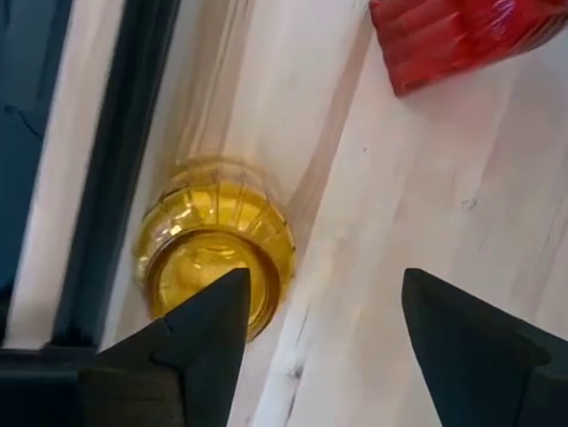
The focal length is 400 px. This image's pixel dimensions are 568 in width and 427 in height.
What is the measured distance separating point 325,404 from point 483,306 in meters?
0.19

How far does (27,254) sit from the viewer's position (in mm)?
200

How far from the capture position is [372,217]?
8.82 inches

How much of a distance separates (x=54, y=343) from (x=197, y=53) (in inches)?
6.18

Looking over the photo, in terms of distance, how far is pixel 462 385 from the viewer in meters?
0.07

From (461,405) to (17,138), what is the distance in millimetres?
1114

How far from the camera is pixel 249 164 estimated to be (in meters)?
0.21

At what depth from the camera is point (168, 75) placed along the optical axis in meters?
0.20

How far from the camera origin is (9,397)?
34 mm

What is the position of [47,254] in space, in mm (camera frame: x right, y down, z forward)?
(-116, 20, 198)

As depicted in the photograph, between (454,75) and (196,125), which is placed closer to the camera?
(454,75)

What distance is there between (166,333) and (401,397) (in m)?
0.22

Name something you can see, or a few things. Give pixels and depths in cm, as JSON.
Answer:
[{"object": "yellow vase", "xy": [217, 243], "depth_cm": 11.7}, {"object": "black frame rail", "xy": [115, 153], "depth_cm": 19.5}]

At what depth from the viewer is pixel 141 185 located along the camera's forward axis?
0.21m

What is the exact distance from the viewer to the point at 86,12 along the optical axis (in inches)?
7.18

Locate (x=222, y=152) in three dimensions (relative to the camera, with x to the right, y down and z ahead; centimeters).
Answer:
(-3.2, -3.1, 20.7)

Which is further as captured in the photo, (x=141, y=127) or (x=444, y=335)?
(x=141, y=127)

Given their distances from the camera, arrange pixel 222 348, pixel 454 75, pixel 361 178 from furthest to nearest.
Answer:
pixel 361 178 > pixel 454 75 > pixel 222 348
